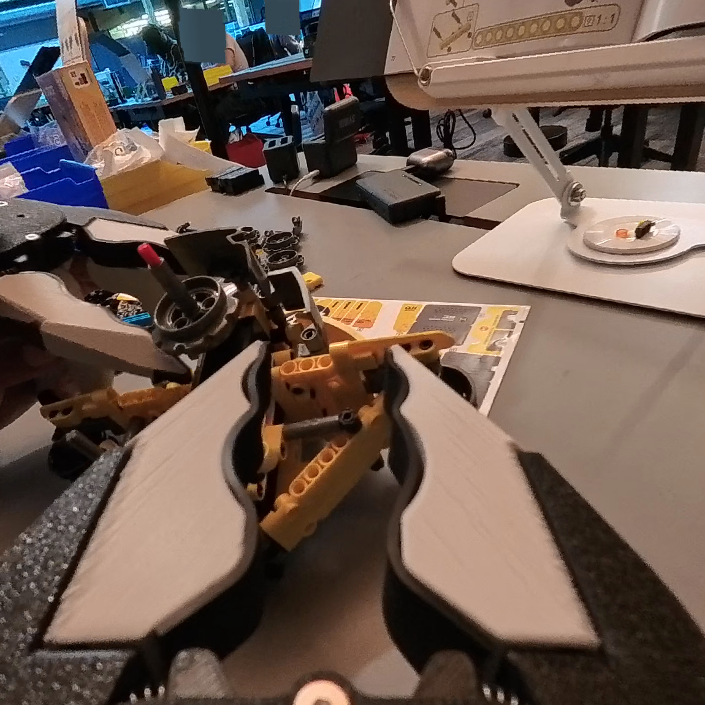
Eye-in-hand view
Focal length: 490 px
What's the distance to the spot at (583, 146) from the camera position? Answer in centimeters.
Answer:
Around 249.9 centimeters
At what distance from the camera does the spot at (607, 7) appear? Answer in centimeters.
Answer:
Around 26.3 centimeters
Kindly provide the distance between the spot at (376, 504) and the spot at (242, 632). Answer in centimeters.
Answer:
Around 16.6 centimeters
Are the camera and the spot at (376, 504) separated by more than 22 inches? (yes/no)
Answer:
No
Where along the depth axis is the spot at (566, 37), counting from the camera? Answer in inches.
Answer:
Around 11.0 inches
